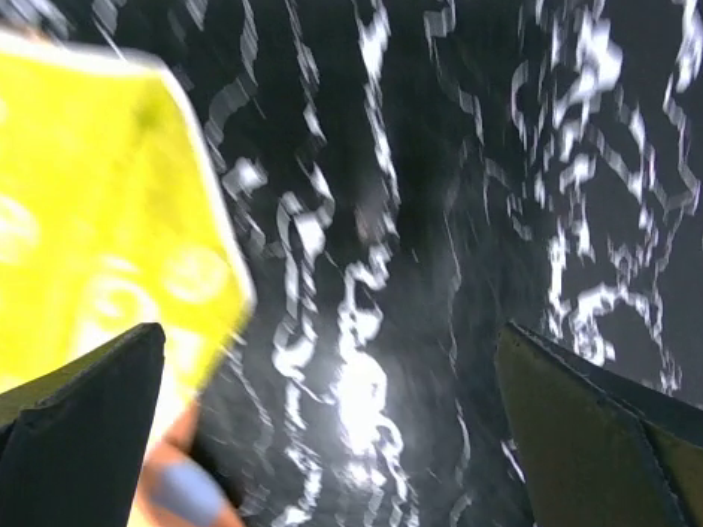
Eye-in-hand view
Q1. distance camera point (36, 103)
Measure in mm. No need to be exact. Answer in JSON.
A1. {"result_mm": 310}

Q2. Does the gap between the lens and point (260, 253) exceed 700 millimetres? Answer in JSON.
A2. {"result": false}

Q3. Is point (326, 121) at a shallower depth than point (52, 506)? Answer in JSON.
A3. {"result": false}

